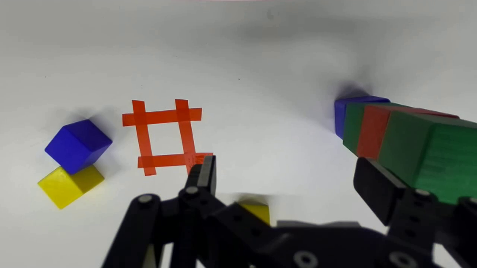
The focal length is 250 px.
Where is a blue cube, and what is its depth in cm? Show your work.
Position in the image: (78, 144)
Opposite edges: (60, 164), (95, 126)
Size in pixels = sqrt((95 - 60)**2 + (164 - 126)**2) = 52 px
Real size ~ 6.8 cm
Distance from the camera = focal length * real size / size in pixels = 250 * 6.8 / 52 = 32.7 cm
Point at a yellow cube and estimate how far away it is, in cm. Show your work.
Position in the image: (65, 186)
Opposite edges: (60, 166), (81, 195)
Size in pixels = sqrt((81 - 60)**2 + (195 - 166)**2) = 36 px
Real size ~ 4.8 cm
Distance from the camera = focal length * real size / size in pixels = 250 * 4.8 / 36 = 33.3 cm
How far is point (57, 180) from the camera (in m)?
0.348
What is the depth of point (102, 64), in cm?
35.6
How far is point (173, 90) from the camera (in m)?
0.354
